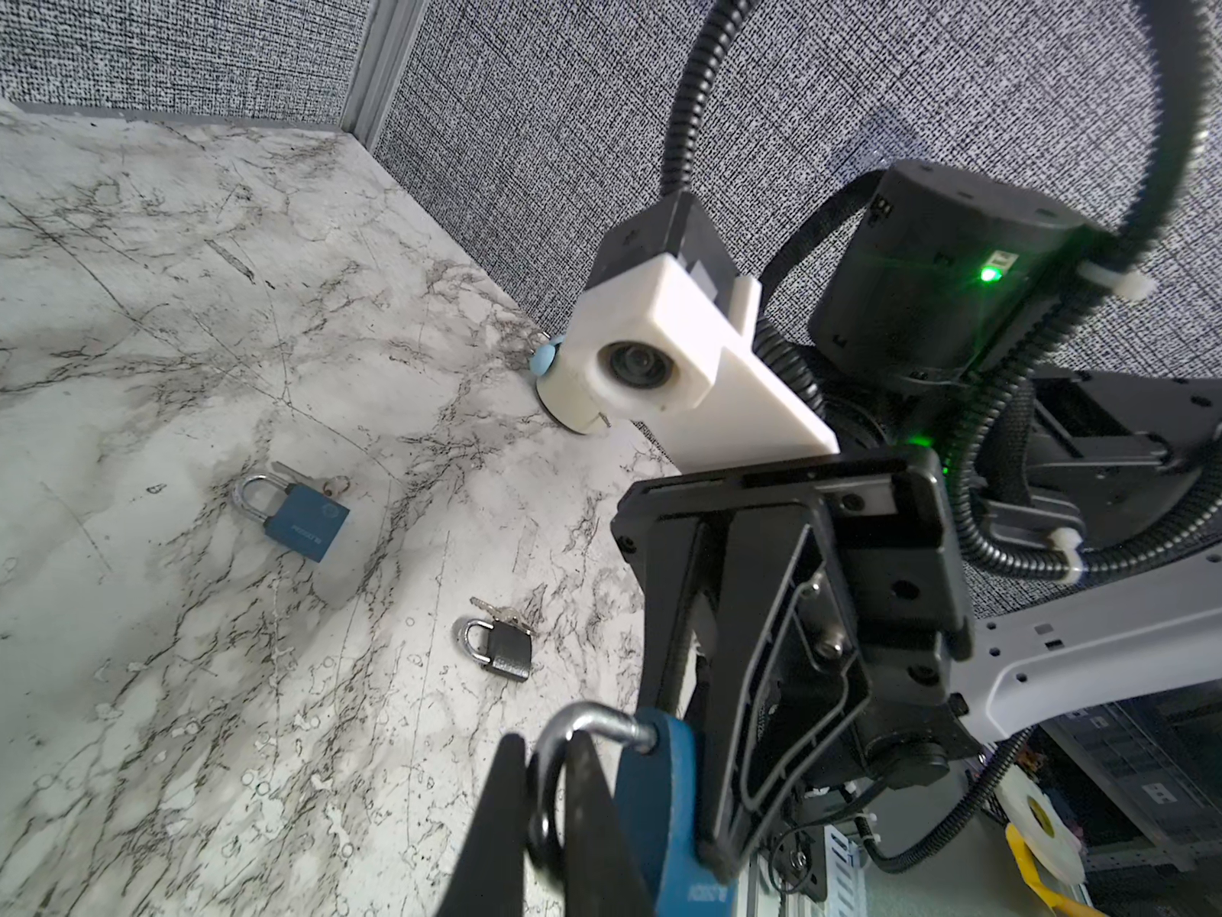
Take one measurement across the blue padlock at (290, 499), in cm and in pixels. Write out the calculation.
Physical size ≈ 4.0 cm
Endpoints: (271, 539), (303, 475)
Apparent size = √((303 − 271)² + (539 − 475)²) = 72 px
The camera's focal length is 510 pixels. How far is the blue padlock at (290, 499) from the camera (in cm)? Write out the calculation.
Distance from the camera = focal length × physical size / apparent size = 510 × 4.0 / 72 = 28.3 cm
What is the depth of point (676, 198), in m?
0.13
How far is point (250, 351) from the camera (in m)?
0.36
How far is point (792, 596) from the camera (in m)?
0.13
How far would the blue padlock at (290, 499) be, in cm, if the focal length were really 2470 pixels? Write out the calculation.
Distance from the camera = focal length × physical size / apparent size = 2470 × 4.0 / 72 = 137.2 cm
